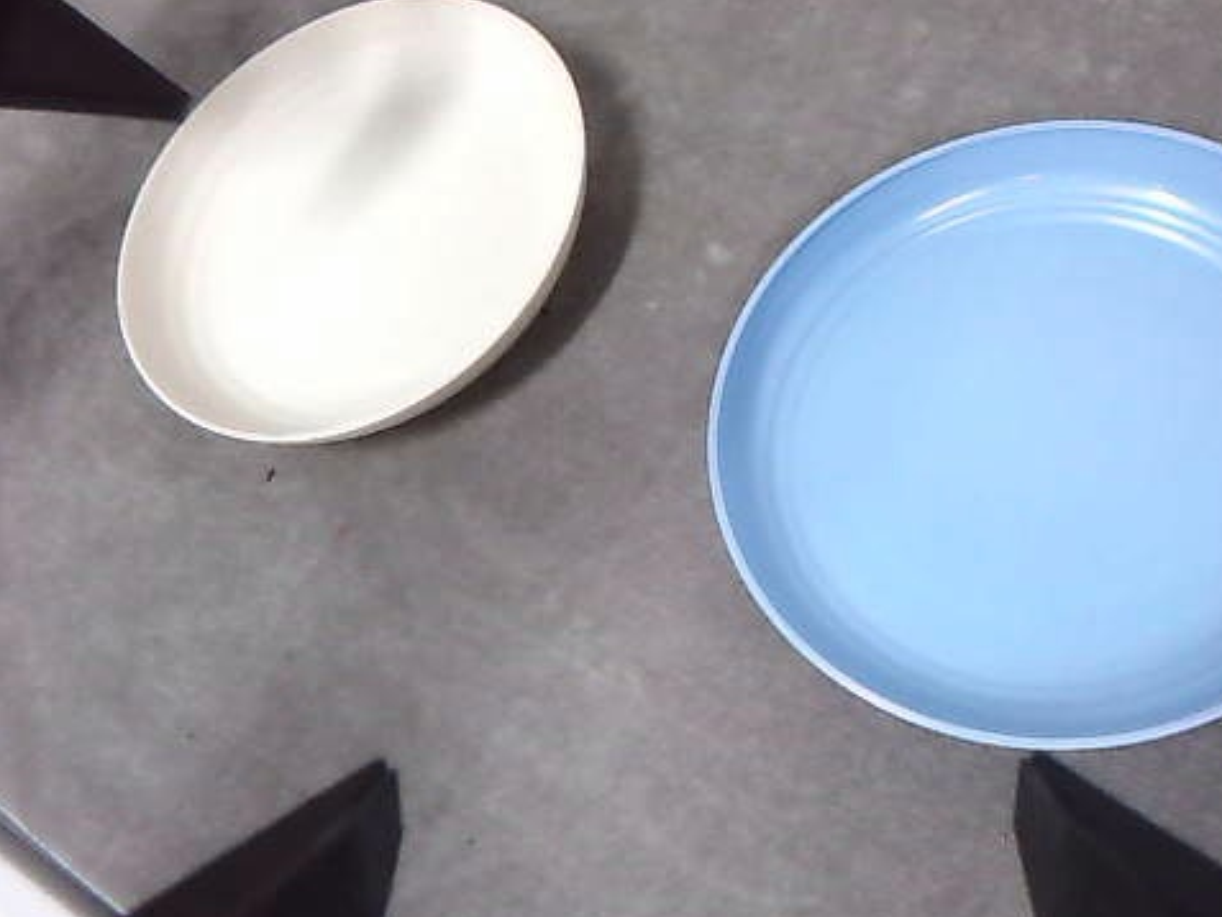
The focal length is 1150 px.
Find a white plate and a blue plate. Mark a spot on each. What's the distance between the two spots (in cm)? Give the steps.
White plate: at (354, 226), depth ≈ 46.9 cm
Blue plate: at (1072, 405), depth ≈ 35.7 cm
Offset in the image plane ≈ 26.9 cm
Depth offset = 46.9 − 35.7 = 11.2 cm
Total distance = √(offset in the image plane² + depth offset²) = √(26.9² + 11.2²) = 29.1 cm
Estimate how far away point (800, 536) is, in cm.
36.4
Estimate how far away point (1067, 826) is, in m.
0.106
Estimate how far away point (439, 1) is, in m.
0.470
